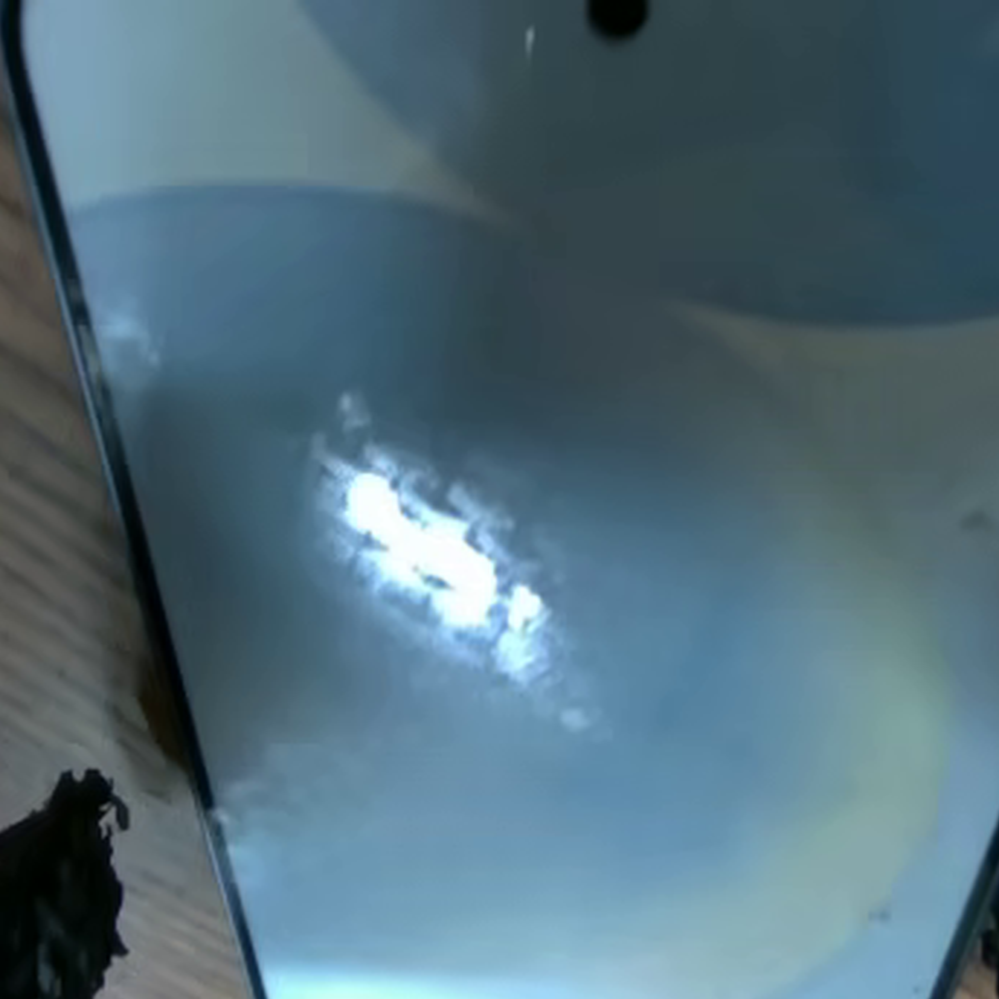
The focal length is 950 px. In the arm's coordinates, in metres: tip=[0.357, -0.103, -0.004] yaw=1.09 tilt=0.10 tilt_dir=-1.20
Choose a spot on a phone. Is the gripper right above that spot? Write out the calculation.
Phone: at (646, 320)
Where the gripper would land: (560, 846)
Error right in the picture ≈ 0.005 m
Error up in the picture ≈ 0.056 m
Picture right, in the arm's axes = (cos(yaw), sin(yaw)) = (cos(1.09), sin(1.09)) = (0.462, 0.887)
Picture up, in the arm's axes = (-sin(yaw), cos(yaw)) = (-0.887, 0.462)
Move = error right * picture right + error up * picture up = 0.005 * (0.462, 0.887) + 0.056 * (-0.887, 0.462) = (-0.047, 0.030) m
New position = tip + move = (0.357, -0.103) + (-0.047, 0.030) = (0.310, -0.073) m
Length of the move = sqrt((-0.047)^2 + 0.030^2) = 0.056 m
Lined up (within 0.02 m)? 0.056 >= 0.02, so no
